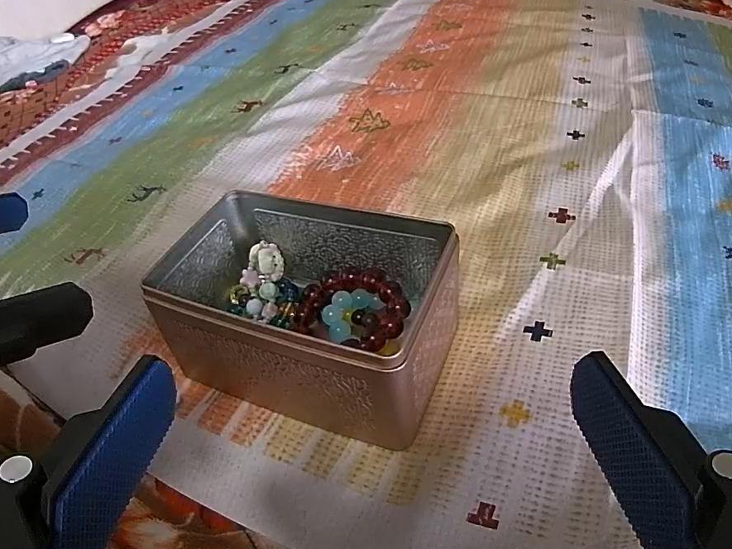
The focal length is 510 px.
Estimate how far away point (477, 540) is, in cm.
18.4
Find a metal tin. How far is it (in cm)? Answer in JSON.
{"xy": [362, 394], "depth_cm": 20.5}
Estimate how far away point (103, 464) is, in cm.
7.5
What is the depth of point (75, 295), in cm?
13.6
